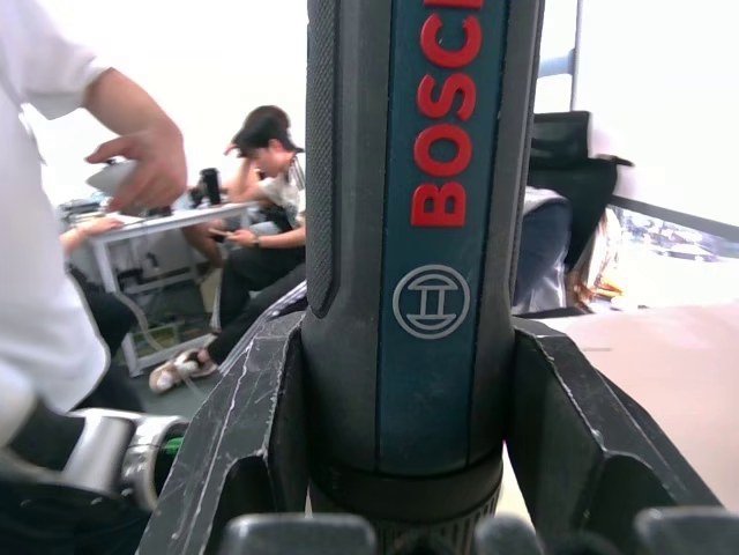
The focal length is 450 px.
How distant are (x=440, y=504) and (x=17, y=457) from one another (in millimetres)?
299

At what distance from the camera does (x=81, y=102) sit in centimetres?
56.4

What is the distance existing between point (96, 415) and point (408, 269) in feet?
1.11

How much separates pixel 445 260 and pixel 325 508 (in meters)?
0.05

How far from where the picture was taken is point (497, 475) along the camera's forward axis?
0.273 feet

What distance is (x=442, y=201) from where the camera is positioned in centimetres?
6.3

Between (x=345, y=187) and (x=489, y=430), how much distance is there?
1.88 inches

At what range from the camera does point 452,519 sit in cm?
7.8

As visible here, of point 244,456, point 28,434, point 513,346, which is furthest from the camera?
point 28,434

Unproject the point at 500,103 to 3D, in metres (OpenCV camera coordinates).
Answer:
(0.018, -0.023, 0.062)

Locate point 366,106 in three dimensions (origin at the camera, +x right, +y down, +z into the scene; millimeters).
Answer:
(-1, -22, 60)

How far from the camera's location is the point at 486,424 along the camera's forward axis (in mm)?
77

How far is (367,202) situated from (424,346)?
0.02m

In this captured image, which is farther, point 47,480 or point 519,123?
point 47,480

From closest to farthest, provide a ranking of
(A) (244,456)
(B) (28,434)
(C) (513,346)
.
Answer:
(A) (244,456)
(C) (513,346)
(B) (28,434)

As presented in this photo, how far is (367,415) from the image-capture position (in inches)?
2.83

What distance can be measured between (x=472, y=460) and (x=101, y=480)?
0.983 ft

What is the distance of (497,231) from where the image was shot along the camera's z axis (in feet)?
0.22

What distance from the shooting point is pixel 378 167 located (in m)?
0.06

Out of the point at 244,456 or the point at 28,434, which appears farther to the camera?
the point at 28,434

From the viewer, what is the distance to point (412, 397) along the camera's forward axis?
0.232 ft

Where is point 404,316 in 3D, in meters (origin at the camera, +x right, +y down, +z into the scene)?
(0.005, 0.006, 0.067)

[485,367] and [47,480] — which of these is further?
[47,480]
